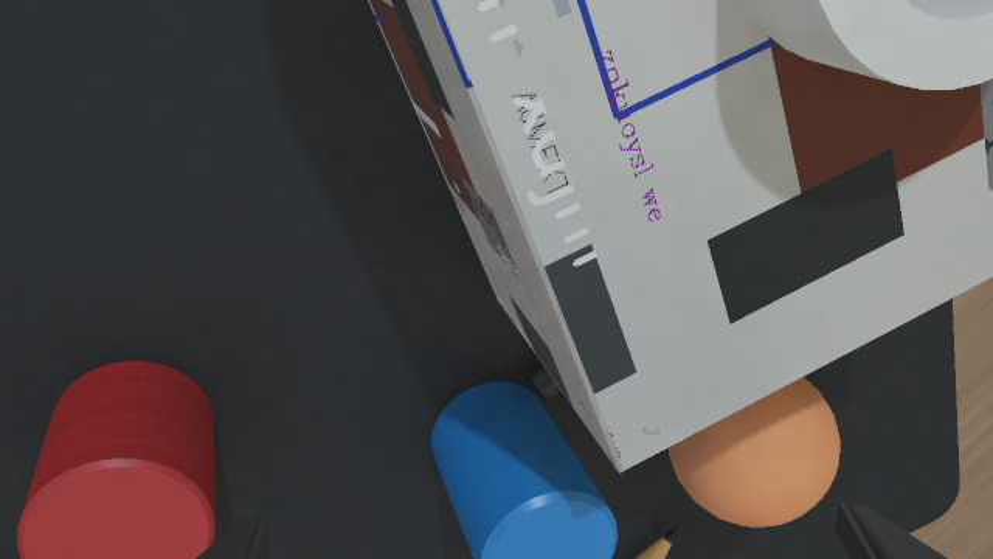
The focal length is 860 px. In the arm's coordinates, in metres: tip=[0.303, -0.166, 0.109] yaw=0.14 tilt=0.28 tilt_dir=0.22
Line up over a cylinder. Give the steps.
Cylinder: at (517, 479)
Where the gripper would land: (442, 316)
Gap right in the image ≈ 0.006 m
Gap up in the image ≈ -0.021 m
Image right, in the arm's axes = (cos(yaw), sin(yaw)) = (cos(0.14), sin(0.14)) = (0.990, 0.140)
Image up, in the arm's axes = (-sin(yaw), cos(yaw)) = (-0.140, 0.990)
Move = gap right · image right + gap up · image up = 0.006 · (0.990, 0.140) + (-0.021) · (-0.140, 0.990) = (0.009, -0.020) m
Goal = tip + move = (0.303, -0.166) + (0.009, -0.020) = (0.312, -0.186) m
Length of the move = √(0.009² + (-0.020)²) = 0.022 m
Lined up before moving (within 0.02 m)? 0.022 ≥ 0.02, so no
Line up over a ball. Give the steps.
Ball: at (762, 458)
Where the gripper would land: (442, 316)
Gap right in the image ≈ 0.067 m
Gap up in the image ≈ -0.031 m
Image right, in the arm's axes = (cos(yaw), sin(yaw)) = (cos(0.14), sin(0.14)) = (0.990, 0.140)
Image up, in the arm's axes = (-sin(yaw), cos(yaw)) = (-0.140, 0.990)
Move = gap right · image right + gap up · image up = 0.067 · (0.990, 0.140) + (-0.031) · (-0.140, 0.990) = (0.071, -0.021) m
Goal = tip + move = (0.303, -0.166) + (0.071, -0.021) = (0.374, -0.187) m
Length of the move = √(0.071² + (-0.021)²) = 0.074 m
Lined up before moving (within 0.02 m)? 0.074 ≥ 0.02, so no
